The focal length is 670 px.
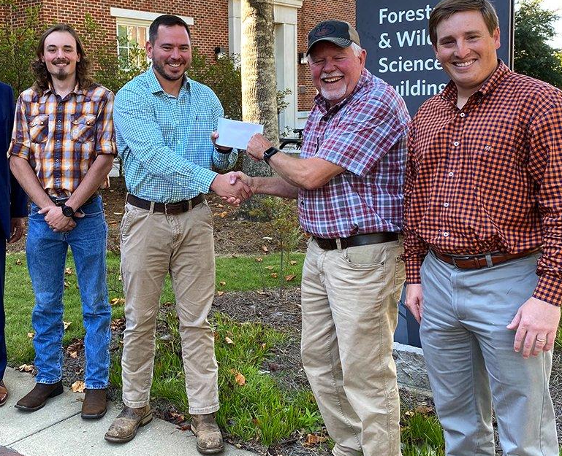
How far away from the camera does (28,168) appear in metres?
3.67

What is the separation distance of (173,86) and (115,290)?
9.98ft

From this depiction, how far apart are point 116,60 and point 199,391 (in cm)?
919

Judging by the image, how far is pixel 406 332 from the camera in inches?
171

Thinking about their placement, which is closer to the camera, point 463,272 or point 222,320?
point 463,272

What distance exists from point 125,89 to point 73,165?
564mm

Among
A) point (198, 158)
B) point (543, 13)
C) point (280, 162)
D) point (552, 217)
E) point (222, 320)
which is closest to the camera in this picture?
point (552, 217)

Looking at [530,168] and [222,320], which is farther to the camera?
[222,320]

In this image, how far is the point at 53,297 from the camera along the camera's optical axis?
12.7ft

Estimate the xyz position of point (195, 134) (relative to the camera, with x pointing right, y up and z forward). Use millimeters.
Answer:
(-456, 498, 3505)

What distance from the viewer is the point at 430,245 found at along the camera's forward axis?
8.30 ft

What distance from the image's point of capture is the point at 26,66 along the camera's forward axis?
9.67m

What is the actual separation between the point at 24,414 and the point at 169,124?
1914 mm

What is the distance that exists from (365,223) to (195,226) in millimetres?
1057

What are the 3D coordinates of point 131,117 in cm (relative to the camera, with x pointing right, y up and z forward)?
(-76, 57, 335)

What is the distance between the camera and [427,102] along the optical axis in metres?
2.66

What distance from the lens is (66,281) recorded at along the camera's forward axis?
256 inches

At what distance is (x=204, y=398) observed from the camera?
3589mm

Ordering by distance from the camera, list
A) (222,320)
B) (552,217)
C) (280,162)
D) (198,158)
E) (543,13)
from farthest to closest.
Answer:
(543,13), (222,320), (198,158), (280,162), (552,217)

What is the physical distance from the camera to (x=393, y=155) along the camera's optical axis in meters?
2.88

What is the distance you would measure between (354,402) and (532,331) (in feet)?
3.17

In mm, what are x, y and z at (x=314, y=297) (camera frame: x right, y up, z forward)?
(149, -311, 3046)

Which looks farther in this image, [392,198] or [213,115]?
[213,115]
